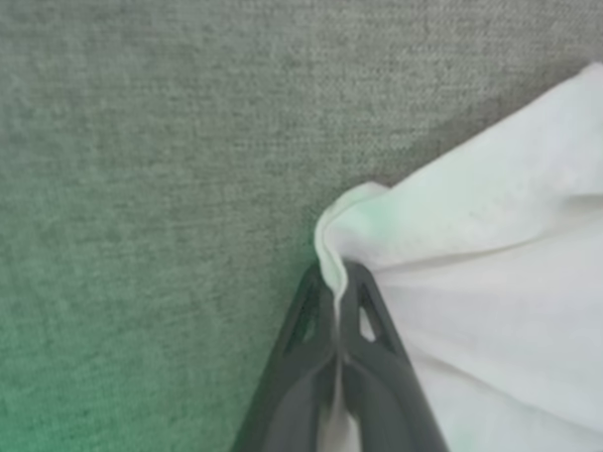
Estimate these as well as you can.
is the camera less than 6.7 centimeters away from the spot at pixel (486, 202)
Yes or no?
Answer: No.
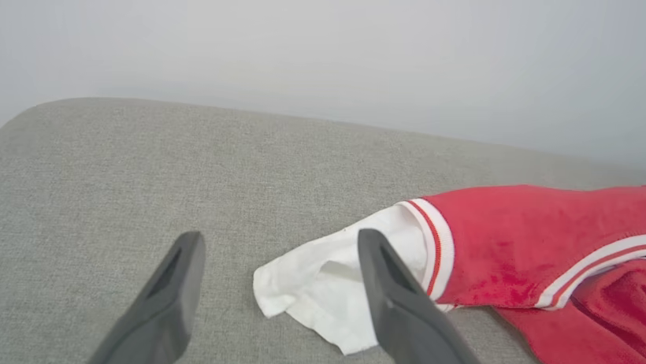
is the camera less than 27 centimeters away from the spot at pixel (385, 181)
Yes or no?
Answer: No.
